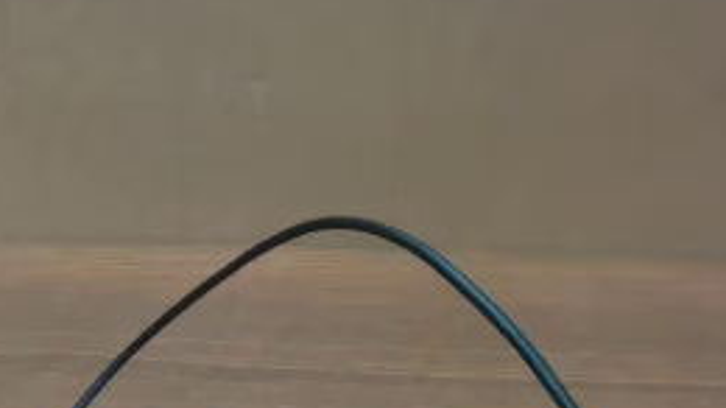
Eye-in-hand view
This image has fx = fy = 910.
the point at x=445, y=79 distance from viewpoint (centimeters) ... 61.3
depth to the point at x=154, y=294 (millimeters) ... 550
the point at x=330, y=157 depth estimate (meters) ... 0.621
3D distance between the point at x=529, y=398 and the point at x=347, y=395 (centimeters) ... 9.3
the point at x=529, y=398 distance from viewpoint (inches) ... 19.0
